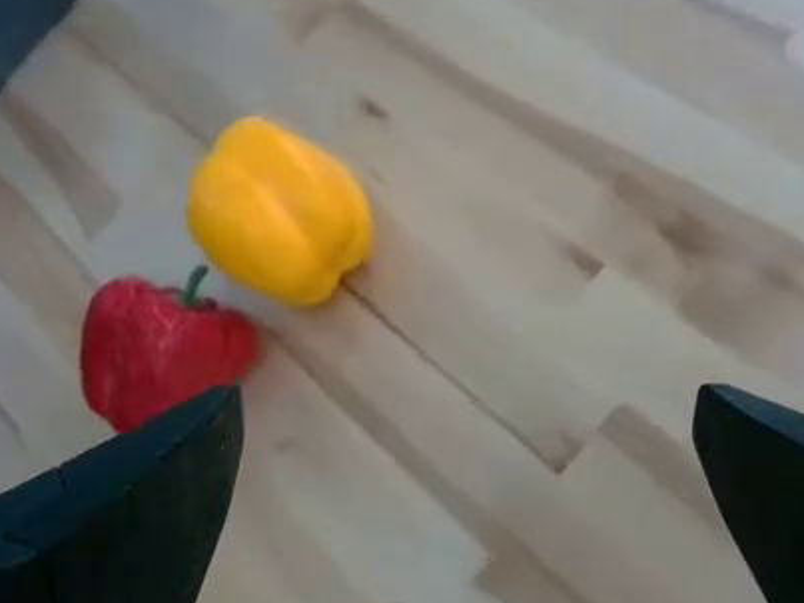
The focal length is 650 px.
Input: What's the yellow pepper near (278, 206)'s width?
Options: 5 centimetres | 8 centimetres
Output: 8 centimetres
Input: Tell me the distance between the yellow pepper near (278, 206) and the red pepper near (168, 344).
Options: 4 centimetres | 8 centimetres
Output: 8 centimetres
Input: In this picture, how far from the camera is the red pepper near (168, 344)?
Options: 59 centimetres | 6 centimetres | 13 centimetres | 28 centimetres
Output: 28 centimetres
